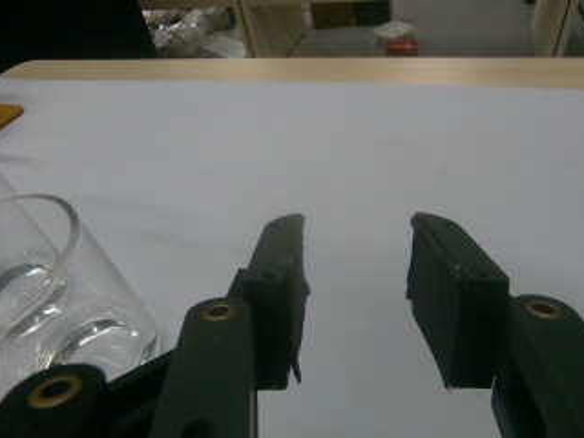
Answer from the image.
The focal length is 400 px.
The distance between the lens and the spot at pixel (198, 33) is 229.8 cm.
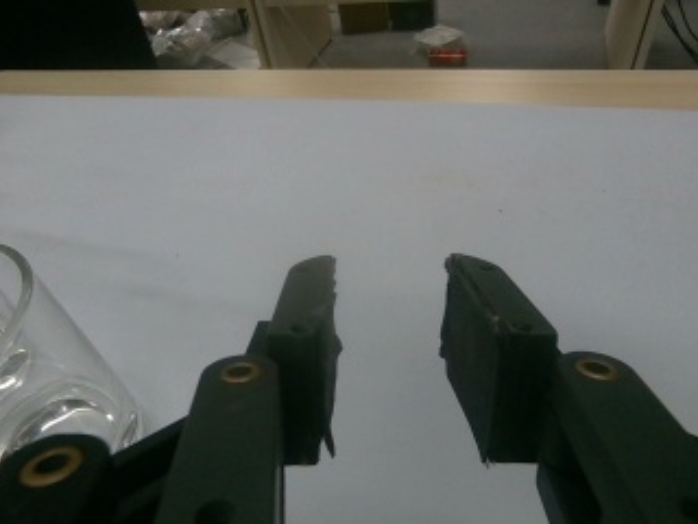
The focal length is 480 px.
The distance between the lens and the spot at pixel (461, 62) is 181.4 cm.
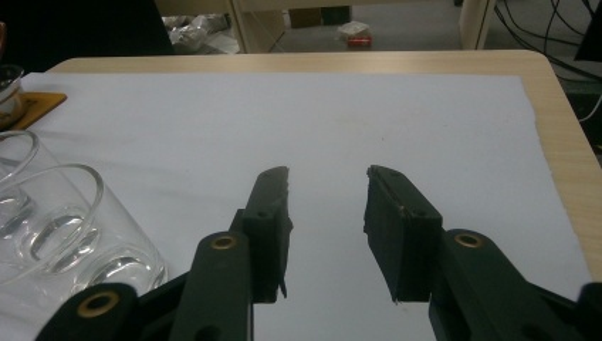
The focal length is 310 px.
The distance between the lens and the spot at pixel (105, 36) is 124.8 cm.
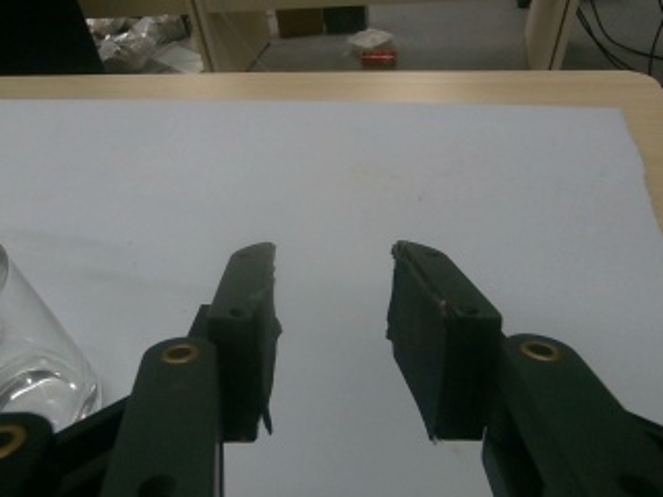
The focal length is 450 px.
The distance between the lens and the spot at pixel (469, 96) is 38.4 cm.
